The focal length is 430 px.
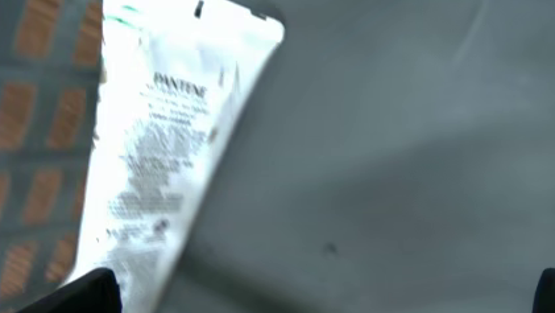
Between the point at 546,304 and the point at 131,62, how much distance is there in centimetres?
15.6

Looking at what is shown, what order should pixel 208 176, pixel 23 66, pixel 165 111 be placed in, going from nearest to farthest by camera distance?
pixel 23 66 < pixel 165 111 < pixel 208 176

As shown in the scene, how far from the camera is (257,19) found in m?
0.193

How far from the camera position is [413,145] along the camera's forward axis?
0.188m

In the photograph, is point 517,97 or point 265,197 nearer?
point 517,97

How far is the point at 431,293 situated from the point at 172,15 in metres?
0.166

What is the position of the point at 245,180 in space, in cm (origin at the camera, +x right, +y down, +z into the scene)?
(-1.5, 1.2, 21.6)

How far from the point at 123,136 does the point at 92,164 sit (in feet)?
0.052

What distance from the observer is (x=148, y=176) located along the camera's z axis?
0.184 metres

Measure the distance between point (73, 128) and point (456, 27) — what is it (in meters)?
0.169

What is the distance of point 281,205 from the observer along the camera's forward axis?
0.693ft

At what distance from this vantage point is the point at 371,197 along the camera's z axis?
7.75 inches

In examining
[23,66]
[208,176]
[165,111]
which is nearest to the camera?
[23,66]

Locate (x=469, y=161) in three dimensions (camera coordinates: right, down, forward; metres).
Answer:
(0.085, 0.002, 0.181)

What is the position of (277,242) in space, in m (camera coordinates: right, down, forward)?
(0.000, 0.042, 0.214)

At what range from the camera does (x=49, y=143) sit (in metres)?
0.182

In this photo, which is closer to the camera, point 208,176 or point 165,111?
point 165,111

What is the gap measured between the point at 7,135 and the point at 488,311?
208 mm

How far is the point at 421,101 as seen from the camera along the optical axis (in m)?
0.185

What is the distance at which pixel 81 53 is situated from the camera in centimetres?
17.5

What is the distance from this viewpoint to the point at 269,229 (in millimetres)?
215

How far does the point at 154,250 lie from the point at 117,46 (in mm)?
90
